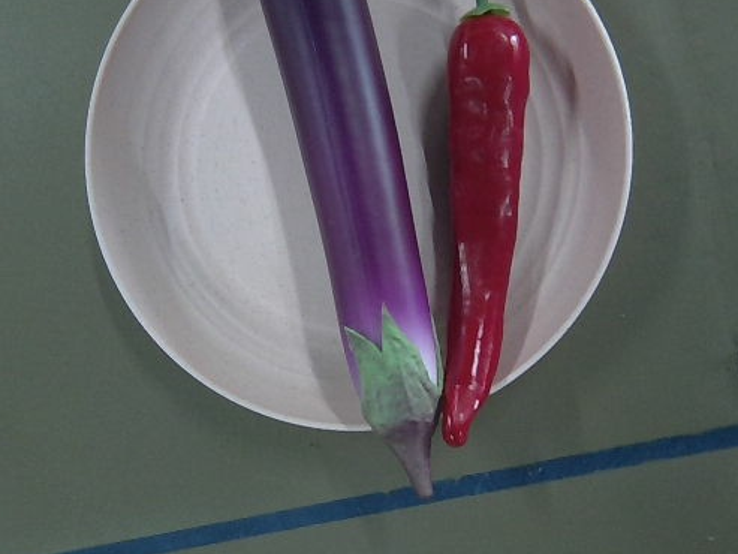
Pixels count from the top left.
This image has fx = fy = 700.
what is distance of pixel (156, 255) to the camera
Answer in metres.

It's roughly 0.312 m from the lens.

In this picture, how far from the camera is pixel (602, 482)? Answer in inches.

Pixel (602, 482) sits about 12.4 in away.

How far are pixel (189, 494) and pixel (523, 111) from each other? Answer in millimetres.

My estimate is 238 mm.

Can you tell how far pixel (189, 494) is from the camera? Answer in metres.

Roughly 0.342 m from the viewpoint.

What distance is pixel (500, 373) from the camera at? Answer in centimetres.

Estimated at 29.1 cm.

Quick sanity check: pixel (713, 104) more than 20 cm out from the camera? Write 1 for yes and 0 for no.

1

